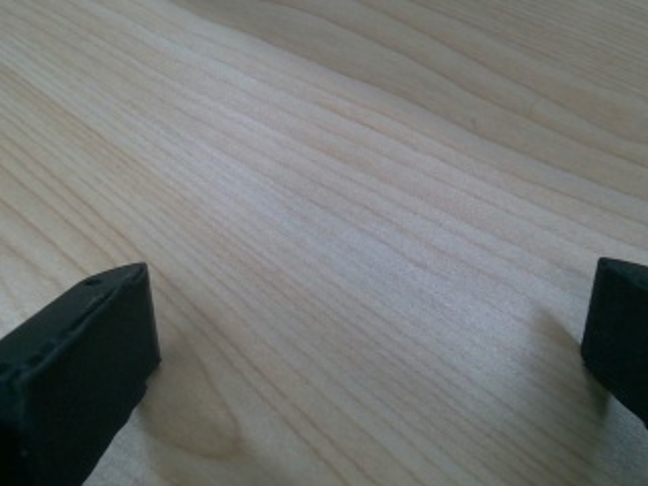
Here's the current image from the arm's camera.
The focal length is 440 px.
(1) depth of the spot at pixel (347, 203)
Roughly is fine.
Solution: 11 cm
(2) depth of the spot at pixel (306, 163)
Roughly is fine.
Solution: 12 cm
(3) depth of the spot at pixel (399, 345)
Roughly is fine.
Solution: 10 cm
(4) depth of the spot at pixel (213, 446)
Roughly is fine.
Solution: 9 cm
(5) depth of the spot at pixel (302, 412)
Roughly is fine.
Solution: 9 cm
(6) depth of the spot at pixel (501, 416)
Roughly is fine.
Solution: 9 cm
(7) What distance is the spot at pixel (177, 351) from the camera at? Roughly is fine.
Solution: 10 cm
